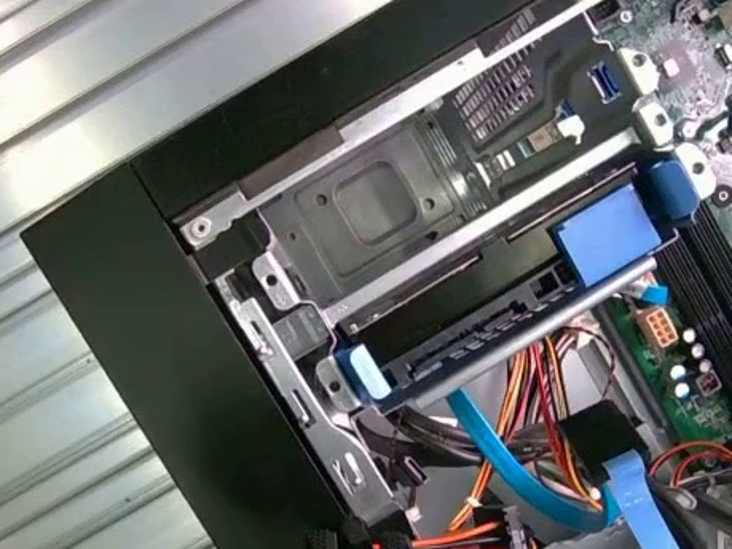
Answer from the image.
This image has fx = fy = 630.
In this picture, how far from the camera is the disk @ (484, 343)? Its depth is about 20.4 cm.
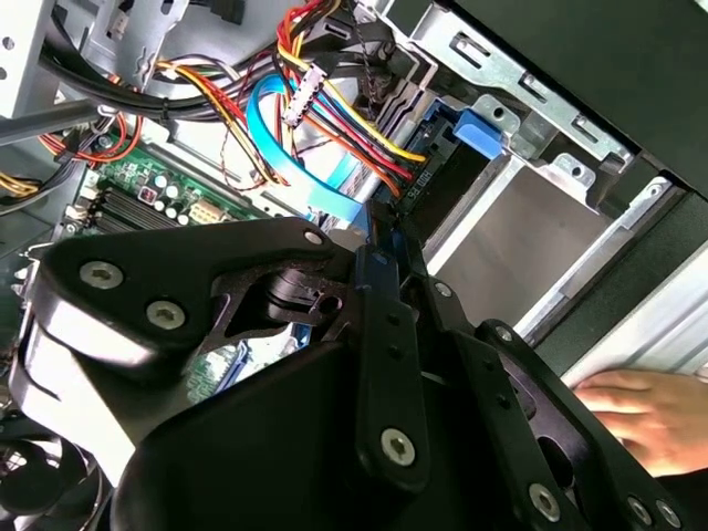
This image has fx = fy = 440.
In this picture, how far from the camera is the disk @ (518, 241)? Its depth is about 24.6 cm.
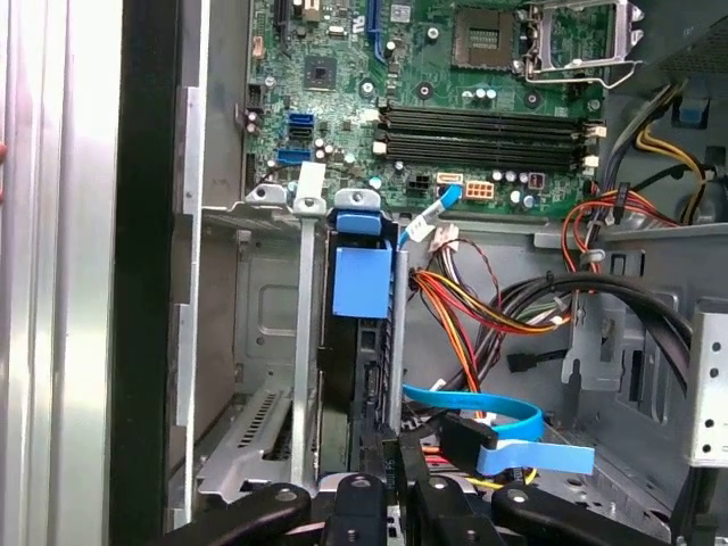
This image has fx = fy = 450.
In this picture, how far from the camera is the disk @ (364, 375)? Its depth is about 18.1 cm.
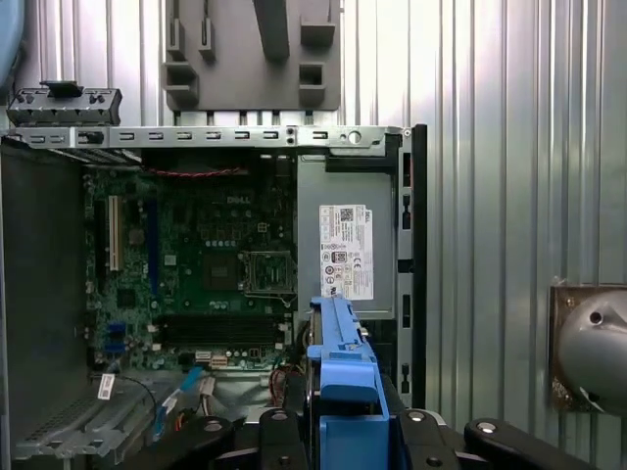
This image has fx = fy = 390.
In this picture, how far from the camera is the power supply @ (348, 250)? Its depth is about 31.5 cm.
